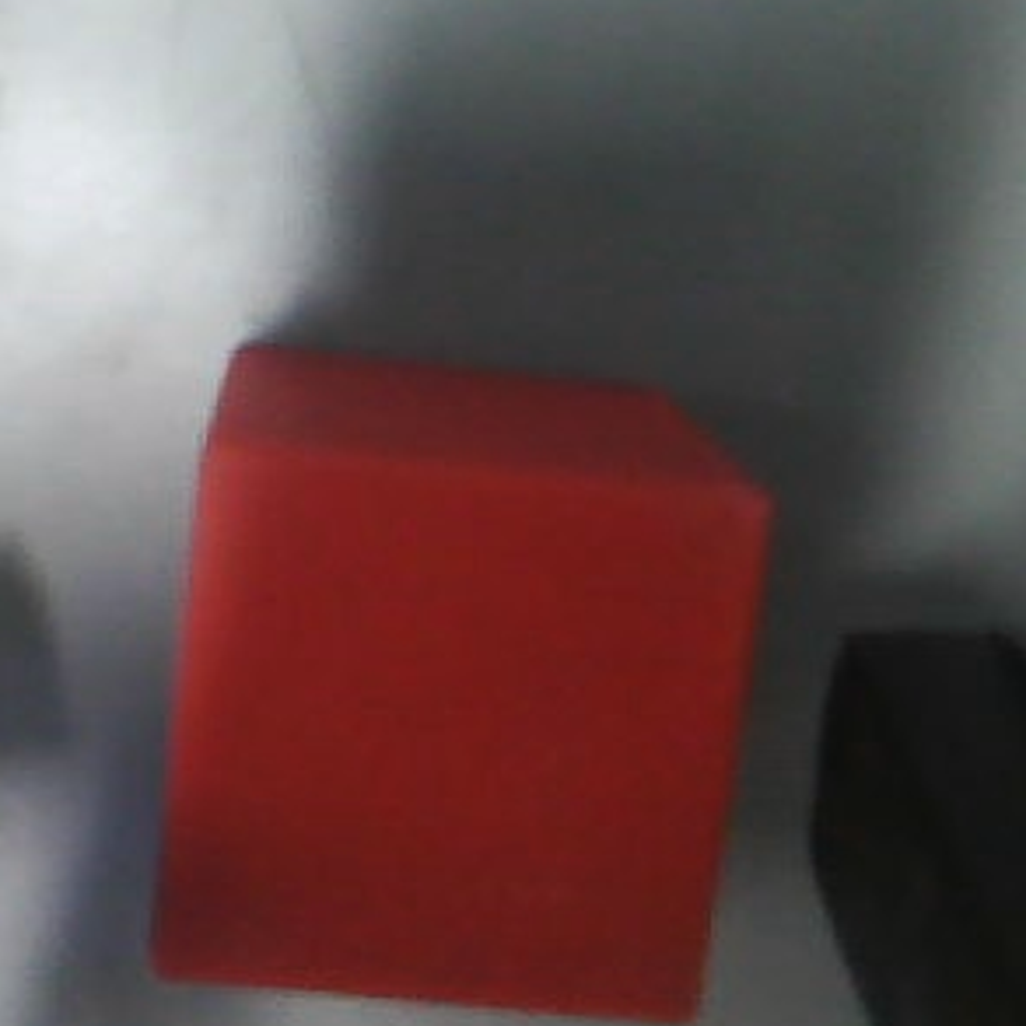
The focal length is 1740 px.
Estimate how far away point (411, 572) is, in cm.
10.7
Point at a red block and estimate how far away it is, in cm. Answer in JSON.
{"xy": [474, 628], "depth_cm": 10.7}
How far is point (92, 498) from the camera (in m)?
0.138
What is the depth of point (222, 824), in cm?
10.8
